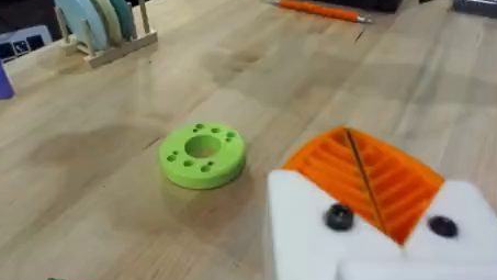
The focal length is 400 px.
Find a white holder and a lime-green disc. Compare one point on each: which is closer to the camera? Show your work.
White holder: at (97, 58), depth ≈ 58.8 cm
Lime-green disc: at (202, 148), depth ≈ 43.5 cm
Comparison: 43.5 < 58.8
Closer to the camera: lime-green disc
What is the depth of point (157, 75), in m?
0.572
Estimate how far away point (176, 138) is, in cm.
42.6
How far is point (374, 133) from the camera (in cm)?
46.4
